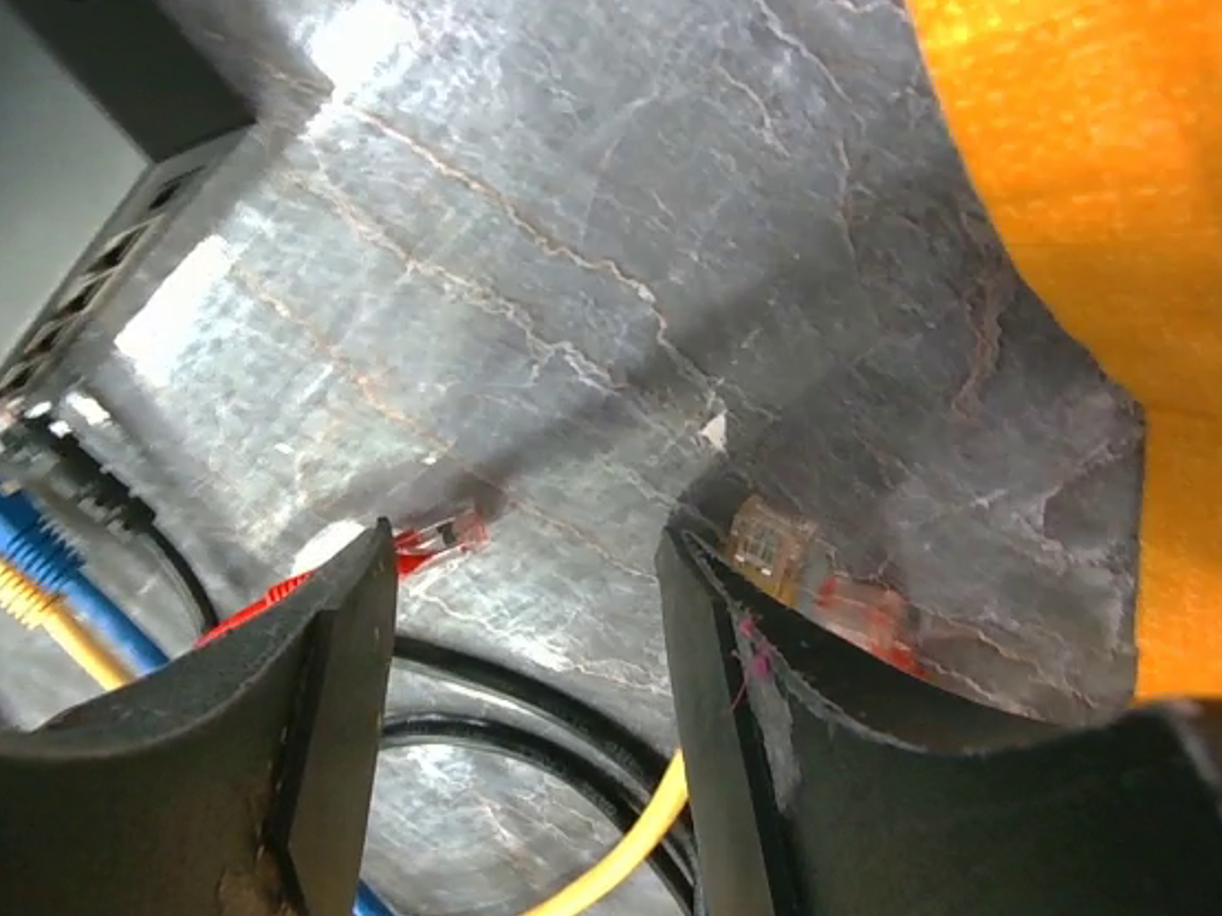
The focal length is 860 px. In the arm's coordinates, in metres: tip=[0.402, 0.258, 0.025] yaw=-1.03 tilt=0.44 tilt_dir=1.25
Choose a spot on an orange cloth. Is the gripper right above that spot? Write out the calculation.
Orange cloth: at (1079, 25)
Spot straight below the gripper: (546, 514)
Offset right in the image ≈ 0.056 m
Offset up in the image ≈ 0.087 m
Image right, in the arm's axes = (cos(yaw), sin(yaw)) = (cos(-1.03), sin(-1.03)) = (0.515, -0.857)
Image up, in the arm's axes = (-sin(yaw), cos(yaw)) = (0.857, 0.515)
Move = offset right × image right + offset up × image up = 0.056 × (0.515, -0.857) + 0.087 × (0.857, 0.515) = (0.103, -0.003) m
Target = tip + move = (0.402, 0.258) + (0.103, -0.003) = (0.505, 0.255) m
Distance to move = √(0.103² + (-0.003)²) = 0.103 m
Lined up (within 0.02 m)? 0.103 ≥ 0.02, so no
